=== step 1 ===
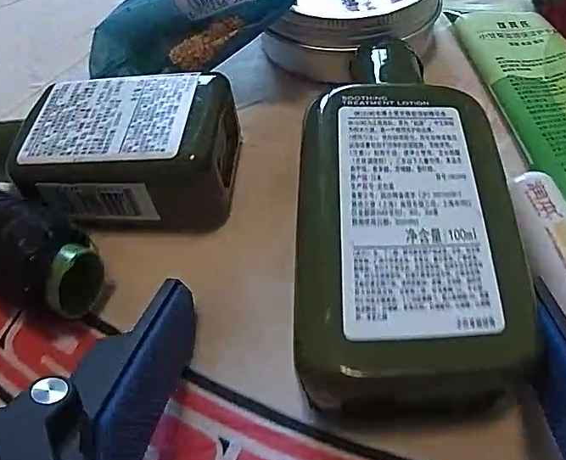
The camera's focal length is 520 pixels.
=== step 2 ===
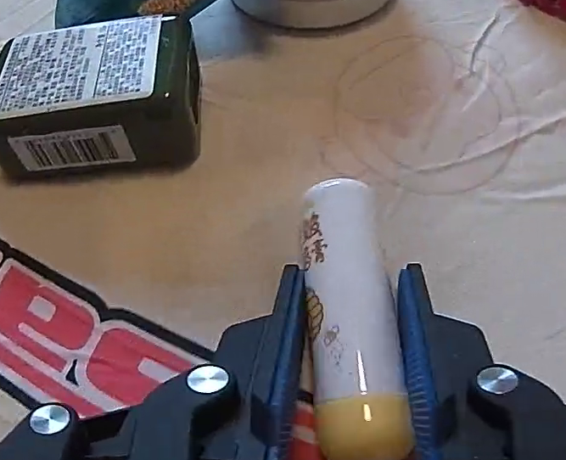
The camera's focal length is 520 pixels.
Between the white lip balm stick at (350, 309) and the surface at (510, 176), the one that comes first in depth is the white lip balm stick at (350, 309).
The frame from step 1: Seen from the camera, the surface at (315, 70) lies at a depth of 16.8 cm.
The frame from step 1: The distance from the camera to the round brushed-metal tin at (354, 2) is 15.2 cm.
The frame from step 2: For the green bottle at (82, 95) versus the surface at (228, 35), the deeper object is the surface at (228, 35).
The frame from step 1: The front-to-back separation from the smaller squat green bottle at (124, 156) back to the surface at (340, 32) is 2.5 cm.
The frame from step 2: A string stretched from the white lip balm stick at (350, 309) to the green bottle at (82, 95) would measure 8.5 cm.
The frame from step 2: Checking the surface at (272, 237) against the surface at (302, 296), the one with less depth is the surface at (302, 296).
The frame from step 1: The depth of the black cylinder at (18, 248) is 11.6 cm.
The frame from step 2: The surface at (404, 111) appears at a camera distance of 15.3 cm.
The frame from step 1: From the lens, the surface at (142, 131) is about 13.2 cm away.
